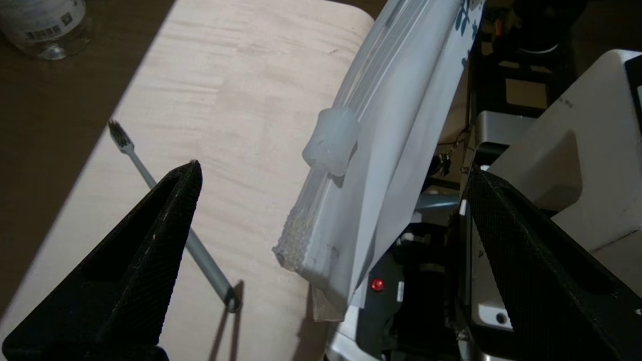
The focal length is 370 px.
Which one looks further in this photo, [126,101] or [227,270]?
[126,101]

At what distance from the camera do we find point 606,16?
1547 millimetres

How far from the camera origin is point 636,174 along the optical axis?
0.223 metres

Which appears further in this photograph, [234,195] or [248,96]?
[248,96]

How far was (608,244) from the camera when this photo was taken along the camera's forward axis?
0.235 meters

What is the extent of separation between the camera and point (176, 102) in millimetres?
313

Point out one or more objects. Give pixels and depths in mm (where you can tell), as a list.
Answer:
- bag [395,121]
- white slider [332,141]
- grey toothbrush [205,262]: 250 mm

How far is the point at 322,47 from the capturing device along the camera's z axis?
0.357 metres

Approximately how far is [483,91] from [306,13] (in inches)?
11.73

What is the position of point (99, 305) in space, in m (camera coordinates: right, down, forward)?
(-0.041, 0.023, 0.066)

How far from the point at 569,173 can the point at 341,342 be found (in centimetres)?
51.8

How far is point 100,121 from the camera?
29.8 cm

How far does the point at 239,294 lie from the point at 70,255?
0.402ft

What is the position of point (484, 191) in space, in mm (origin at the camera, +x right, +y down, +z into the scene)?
(49, 3, 112)

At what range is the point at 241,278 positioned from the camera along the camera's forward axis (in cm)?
25.3

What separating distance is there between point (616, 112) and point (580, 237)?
86 millimetres

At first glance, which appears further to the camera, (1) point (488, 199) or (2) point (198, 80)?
(2) point (198, 80)

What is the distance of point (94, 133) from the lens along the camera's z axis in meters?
0.292
